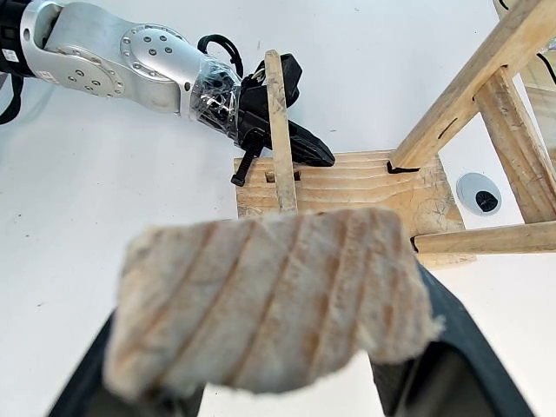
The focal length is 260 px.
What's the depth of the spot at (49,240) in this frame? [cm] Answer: 24.5 centimeters.
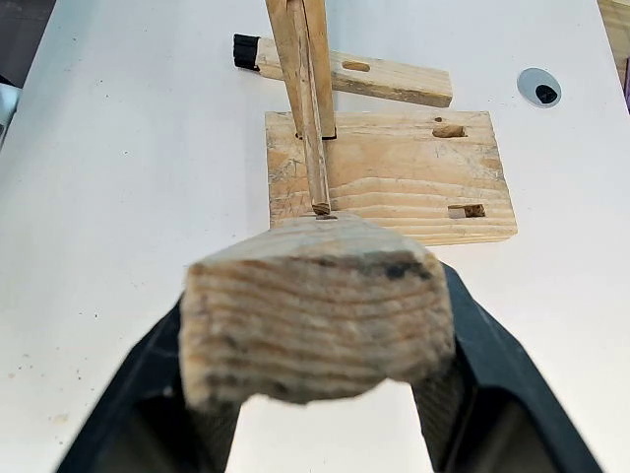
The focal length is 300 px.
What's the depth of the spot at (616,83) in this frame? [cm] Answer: 38.6 centimeters.
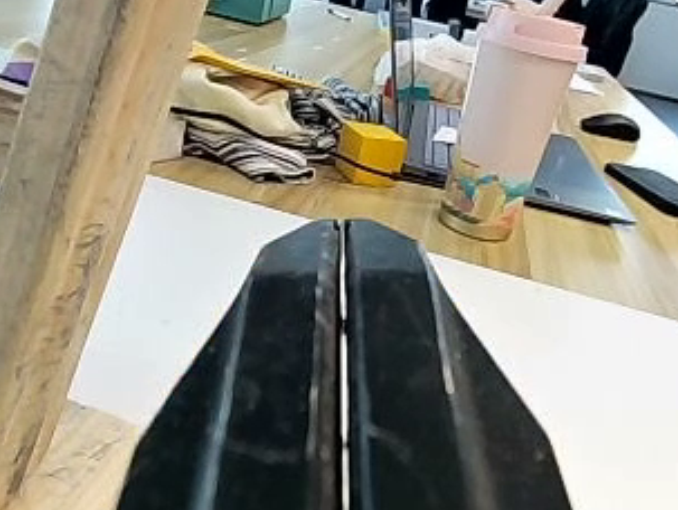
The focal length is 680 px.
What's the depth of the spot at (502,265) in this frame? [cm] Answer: 50.6 centimeters.
